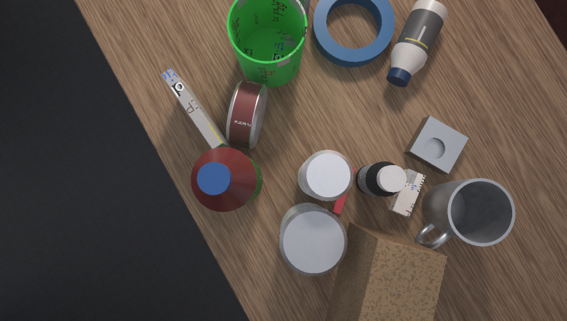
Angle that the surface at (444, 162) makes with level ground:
0°
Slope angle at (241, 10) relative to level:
89°
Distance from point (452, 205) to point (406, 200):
70 mm
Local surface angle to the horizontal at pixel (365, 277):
89°
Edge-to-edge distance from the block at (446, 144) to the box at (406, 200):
17 mm
